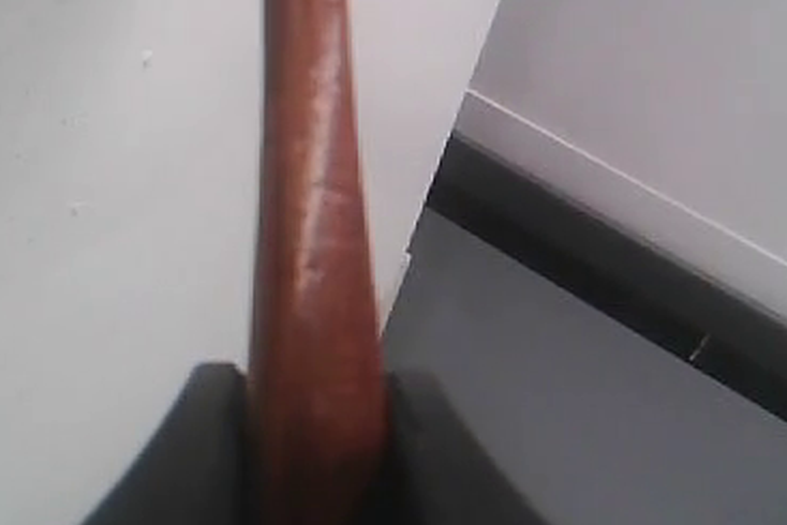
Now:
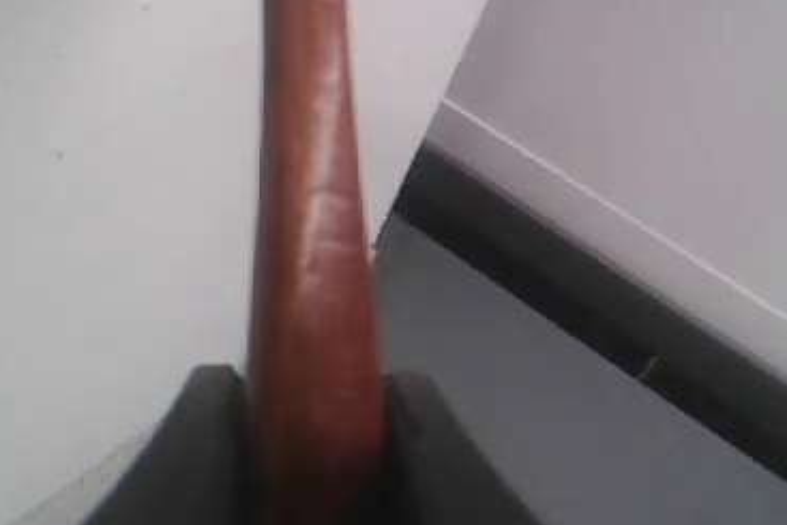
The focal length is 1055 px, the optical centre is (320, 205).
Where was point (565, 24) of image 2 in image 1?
[587, 8]
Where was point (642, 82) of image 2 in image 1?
[670, 61]
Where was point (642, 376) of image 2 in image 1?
[692, 358]
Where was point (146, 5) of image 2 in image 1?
[145, 62]
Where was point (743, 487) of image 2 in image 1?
out of view
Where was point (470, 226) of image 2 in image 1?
[506, 216]
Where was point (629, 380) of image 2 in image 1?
[679, 363]
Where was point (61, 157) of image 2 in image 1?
[74, 216]
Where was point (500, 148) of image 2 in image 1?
[531, 137]
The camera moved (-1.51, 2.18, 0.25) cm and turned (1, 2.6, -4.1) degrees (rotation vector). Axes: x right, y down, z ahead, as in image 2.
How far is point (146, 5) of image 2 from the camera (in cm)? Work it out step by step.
Same point in image 1: (145, 62)
Lens distortion: small
With the camera's turn undone = (145, 62) rotated by (-1, -2.6, 4.1) degrees = (106, 66)
Parallax in y = 66 - 5 = 61 px
Pixels from centre = 66 - 205 = -139 px
Depth = (focal length * move down - pixels from centre * move ahead) / parallax = (1055 * 2.18 - (-139) * 0.25) / 61 = (2299.9 - (-34.75)) / 61 = 2334.65 / 61 = 38.3 cm
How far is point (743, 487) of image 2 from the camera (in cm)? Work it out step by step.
Same point in image 1: out of view, so can't triangulate
Depth by eye ≈ 104.1 cm
